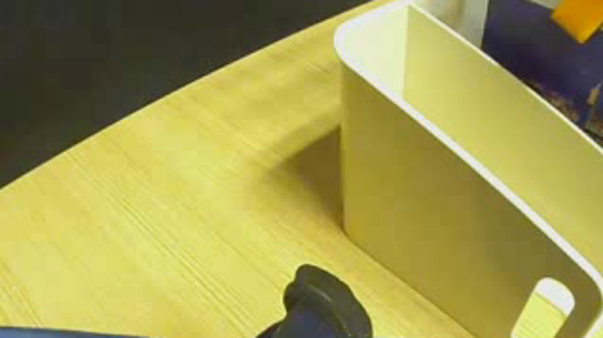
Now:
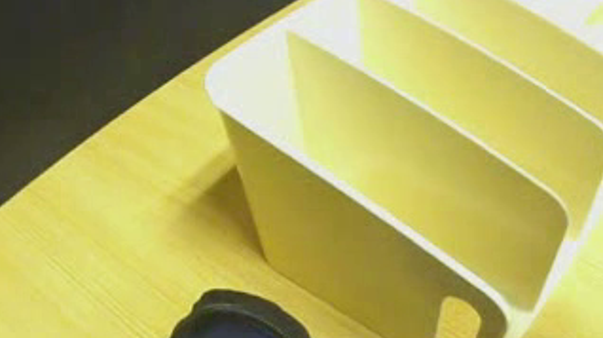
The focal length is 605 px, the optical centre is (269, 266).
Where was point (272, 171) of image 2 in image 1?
[378, 137]
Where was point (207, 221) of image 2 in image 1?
[286, 186]
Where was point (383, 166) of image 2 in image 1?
[482, 151]
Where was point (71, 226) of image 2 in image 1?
[147, 177]
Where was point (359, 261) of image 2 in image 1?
[458, 235]
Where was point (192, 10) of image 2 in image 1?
out of view
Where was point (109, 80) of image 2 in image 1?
[205, 39]
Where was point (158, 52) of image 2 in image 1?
[256, 20]
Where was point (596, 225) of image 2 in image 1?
out of view
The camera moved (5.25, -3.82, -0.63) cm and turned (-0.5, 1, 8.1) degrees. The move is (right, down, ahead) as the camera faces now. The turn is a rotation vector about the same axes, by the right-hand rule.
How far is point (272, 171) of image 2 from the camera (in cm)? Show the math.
Match in image 1: (378, 137)
Lens distortion: too large to triangulate
Depth ≈ 37.3 cm
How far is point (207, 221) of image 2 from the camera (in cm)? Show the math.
Match in image 1: (286, 186)
Lens distortion: too large to triangulate
Depth ≈ 53.7 cm
